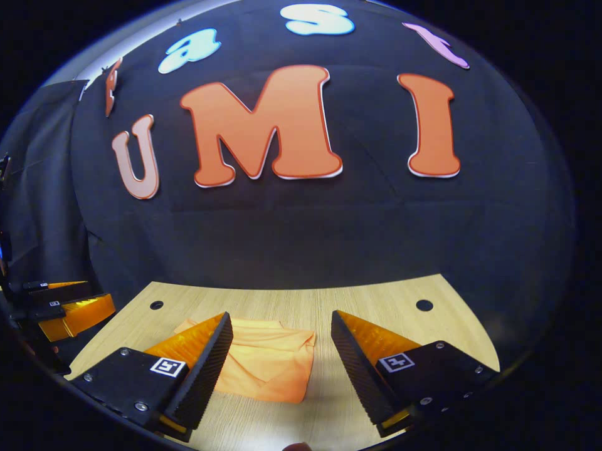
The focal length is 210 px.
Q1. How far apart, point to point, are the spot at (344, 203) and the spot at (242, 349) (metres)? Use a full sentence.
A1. The vector from the spot at (344, 203) to the spot at (242, 349) has a length of 0.461 m.

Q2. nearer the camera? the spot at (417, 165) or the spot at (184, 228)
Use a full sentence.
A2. Of the spot at (417, 165) and the spot at (184, 228), the shallower in depth is the spot at (417, 165).

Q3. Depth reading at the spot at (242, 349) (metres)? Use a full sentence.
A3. The distance from the camera to the spot at (242, 349) is 0.357 m.

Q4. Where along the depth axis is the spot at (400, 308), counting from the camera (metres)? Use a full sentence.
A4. As far as I can tell, the spot at (400, 308) is 0.466 m from the camera.

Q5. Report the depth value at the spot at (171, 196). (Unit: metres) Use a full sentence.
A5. In this image, the depth of the spot at (171, 196) is roughly 0.510 m.

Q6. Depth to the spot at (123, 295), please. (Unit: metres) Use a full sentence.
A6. In camera coordinates, the spot at (123, 295) has a depth of 0.577 m.

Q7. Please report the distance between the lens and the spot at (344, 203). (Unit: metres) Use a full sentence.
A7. The camera sees the spot at (344, 203) at a depth of 0.486 m.

